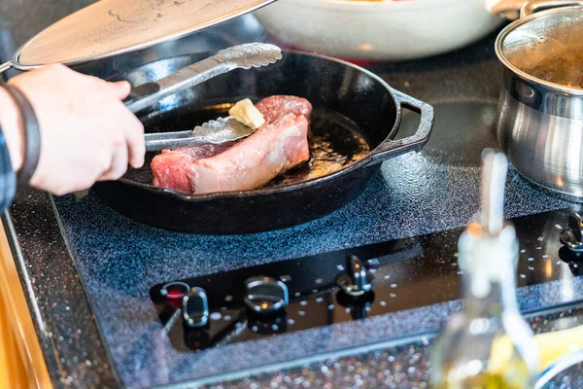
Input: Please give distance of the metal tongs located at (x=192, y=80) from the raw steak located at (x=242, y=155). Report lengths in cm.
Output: They're about 11.6 centimetres apart.
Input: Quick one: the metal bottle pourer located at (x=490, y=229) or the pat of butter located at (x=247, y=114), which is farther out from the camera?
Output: The pat of butter.
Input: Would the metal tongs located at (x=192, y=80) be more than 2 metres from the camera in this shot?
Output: No.
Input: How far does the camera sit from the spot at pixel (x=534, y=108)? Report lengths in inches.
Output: I'd estimate 39.4 inches.
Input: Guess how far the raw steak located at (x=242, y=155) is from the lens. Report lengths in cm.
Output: Estimated at 103.2 centimetres.
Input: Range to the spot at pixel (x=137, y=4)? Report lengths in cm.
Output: Its depth is about 111.1 centimetres.
